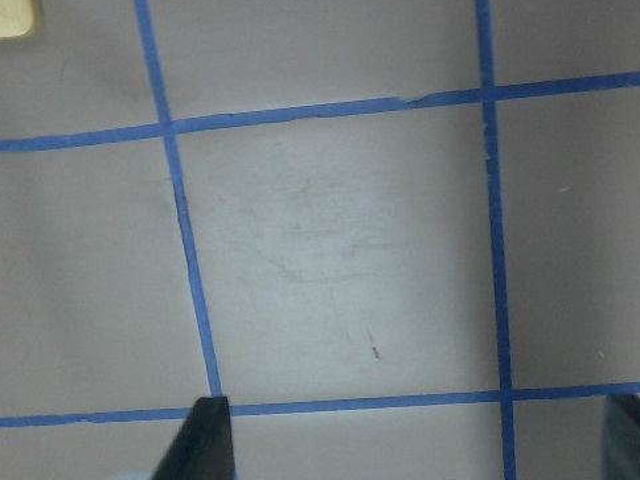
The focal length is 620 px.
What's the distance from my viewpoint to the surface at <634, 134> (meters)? About 0.428 meters from the camera.
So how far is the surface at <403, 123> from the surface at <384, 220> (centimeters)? roughly 7.4 centimeters
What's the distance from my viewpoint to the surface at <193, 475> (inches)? The camera is 4.6 inches from the surface at <193, 475>.
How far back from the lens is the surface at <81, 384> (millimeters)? The camera is 542 millimeters from the surface at <81, 384>.
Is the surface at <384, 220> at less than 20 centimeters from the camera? No.
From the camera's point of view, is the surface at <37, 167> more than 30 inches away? No.
